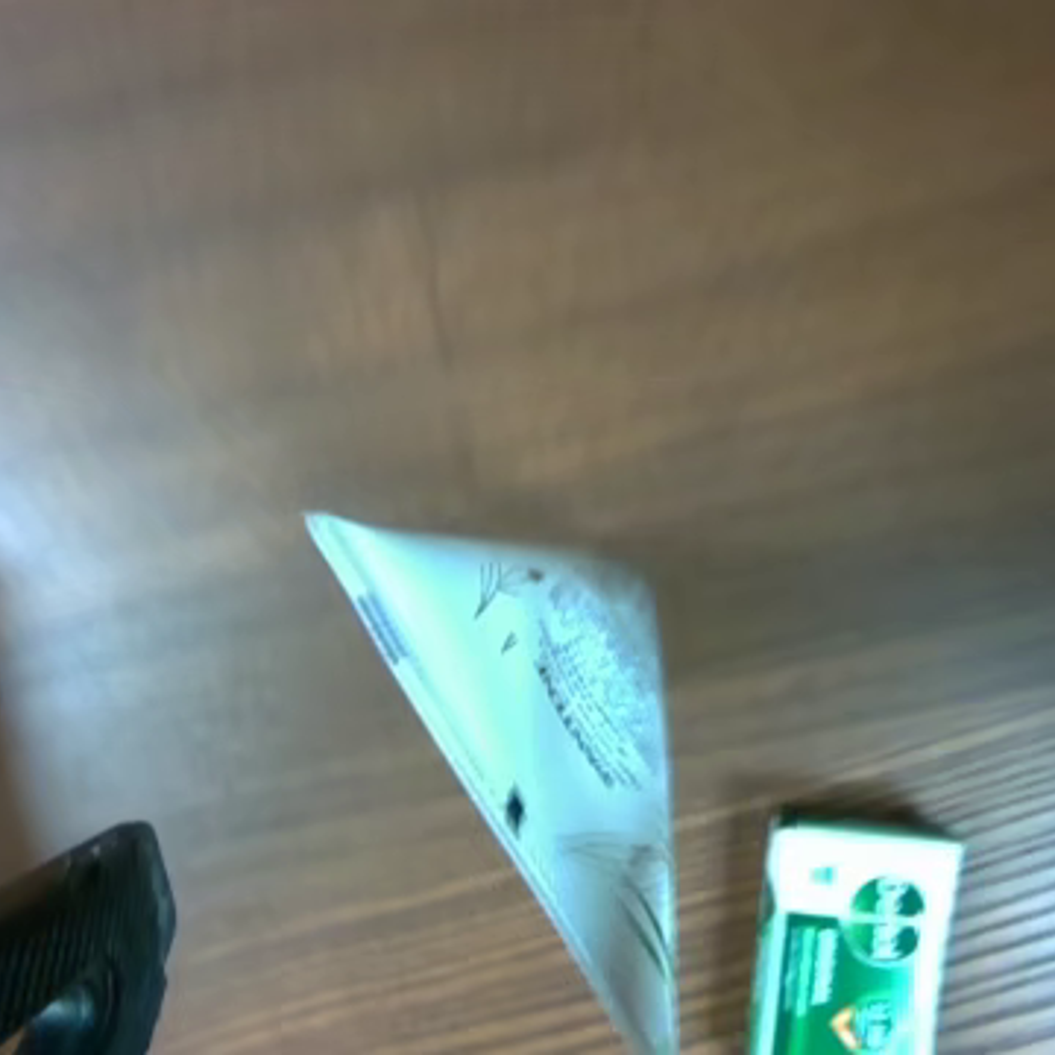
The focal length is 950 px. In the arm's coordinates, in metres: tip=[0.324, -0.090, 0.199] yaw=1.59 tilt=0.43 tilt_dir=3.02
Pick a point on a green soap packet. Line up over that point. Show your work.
Green soap packet: pixel (863, 877)
Going straight down, the gripper lands at: (610, 627)
Offset right in the picture ≈ 0.078 m
Offset up in the picture ≈ -0.076 m
Picture right, in the arm's axes = (cos(yaw), sin(yaw)) = (cos(1.59), sin(1.59)) = (-0.019, 1.000)
Picture up, in the arm's axes = (-sin(yaw), cos(yaw)) = (-1.000, -0.019)
Move = offset right × picture right + offset up × picture up = 0.078 × (-0.019, 1.000) + (-0.076) × (-1.000, -0.019) = (0.075, 0.079) m
Target = tip + move = (0.324, -0.090) + (0.075, 0.079) = (0.399, -0.011) m
Length of the move = √(0.075² + 0.079²) = 0.109 m
Lined up already (within 0.02 m)? 0.109 ≥ 0.02, so no
